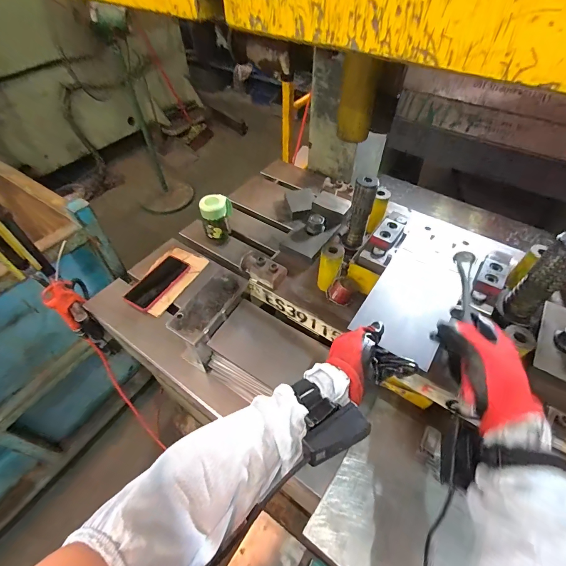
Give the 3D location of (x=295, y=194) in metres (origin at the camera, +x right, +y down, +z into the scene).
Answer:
(0.041, -0.283, 1.023)

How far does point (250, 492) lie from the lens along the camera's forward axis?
1.004 feet

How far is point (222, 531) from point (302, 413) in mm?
125

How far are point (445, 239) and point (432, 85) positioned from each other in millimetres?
312

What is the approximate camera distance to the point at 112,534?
22.6 cm

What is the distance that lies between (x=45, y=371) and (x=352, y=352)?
113.6 centimetres

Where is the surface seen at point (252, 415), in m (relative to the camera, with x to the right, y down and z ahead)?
(-0.032, 0.139, 0.336)

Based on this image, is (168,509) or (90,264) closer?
(168,509)

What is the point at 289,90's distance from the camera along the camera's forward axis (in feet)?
3.664

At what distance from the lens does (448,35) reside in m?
0.133

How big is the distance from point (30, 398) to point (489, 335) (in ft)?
4.257

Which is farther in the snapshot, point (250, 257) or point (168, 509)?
point (250, 257)

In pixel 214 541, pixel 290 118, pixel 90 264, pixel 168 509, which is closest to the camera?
pixel 168 509

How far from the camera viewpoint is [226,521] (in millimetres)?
290

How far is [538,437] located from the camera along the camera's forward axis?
292 millimetres

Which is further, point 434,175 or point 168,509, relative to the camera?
point 434,175

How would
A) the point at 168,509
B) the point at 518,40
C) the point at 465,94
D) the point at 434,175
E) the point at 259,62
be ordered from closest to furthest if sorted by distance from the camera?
the point at 518,40, the point at 168,509, the point at 465,94, the point at 259,62, the point at 434,175

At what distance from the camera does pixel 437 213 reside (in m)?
1.319

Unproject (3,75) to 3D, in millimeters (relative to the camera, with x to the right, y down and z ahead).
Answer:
(-1760, -1306, 2016)

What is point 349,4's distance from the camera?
146mm

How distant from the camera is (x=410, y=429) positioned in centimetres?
58.3

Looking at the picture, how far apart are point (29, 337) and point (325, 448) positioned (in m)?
1.015

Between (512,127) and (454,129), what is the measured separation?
0.053 m
